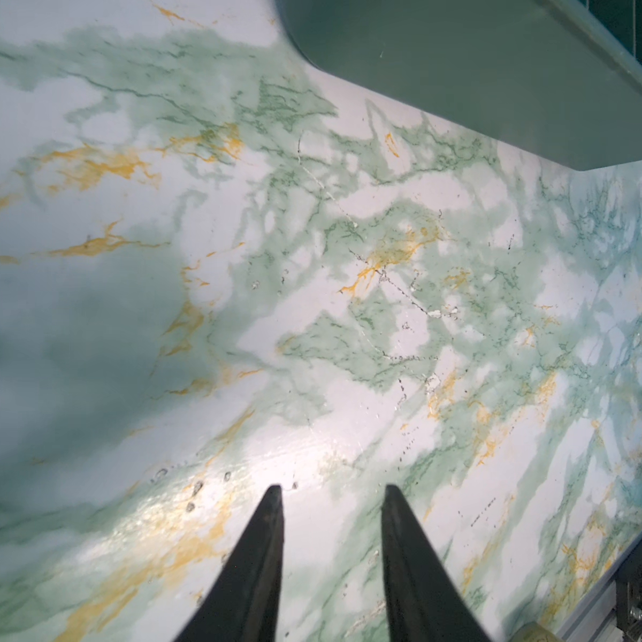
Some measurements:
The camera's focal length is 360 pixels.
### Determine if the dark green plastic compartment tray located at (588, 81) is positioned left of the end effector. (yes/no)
No.

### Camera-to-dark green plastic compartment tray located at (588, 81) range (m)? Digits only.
0.150

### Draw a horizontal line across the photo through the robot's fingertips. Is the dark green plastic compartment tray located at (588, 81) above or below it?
Above.

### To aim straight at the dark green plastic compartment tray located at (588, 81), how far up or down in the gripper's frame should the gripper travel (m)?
up 0.096

